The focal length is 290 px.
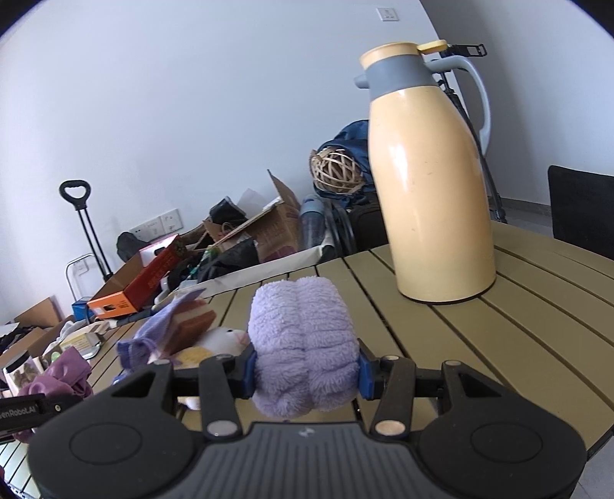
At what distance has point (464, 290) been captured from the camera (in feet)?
0.941

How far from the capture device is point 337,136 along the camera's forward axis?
0.992 m

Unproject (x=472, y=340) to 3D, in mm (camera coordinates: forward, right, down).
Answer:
(224, 154, 81)

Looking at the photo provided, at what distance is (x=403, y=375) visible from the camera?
80 mm

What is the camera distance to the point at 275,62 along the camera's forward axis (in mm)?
1001

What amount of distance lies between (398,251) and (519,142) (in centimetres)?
229.0

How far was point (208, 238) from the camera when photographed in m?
0.992

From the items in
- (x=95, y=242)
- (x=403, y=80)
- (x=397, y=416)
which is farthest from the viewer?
(x=95, y=242)

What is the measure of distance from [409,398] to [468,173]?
0.901 feet

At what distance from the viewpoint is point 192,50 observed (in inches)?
37.37

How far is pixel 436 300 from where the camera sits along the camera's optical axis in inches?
11.92

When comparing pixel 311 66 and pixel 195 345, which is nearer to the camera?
pixel 195 345

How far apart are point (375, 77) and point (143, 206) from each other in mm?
1119

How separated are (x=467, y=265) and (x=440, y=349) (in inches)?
4.17

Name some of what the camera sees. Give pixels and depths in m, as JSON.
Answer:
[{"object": "thermos jug", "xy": [429, 184], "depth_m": 0.272}]

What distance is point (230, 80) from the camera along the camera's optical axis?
1.004m

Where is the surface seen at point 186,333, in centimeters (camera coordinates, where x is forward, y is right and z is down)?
(27.3, -12.8, 8.6)

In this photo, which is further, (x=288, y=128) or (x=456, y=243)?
(x=288, y=128)
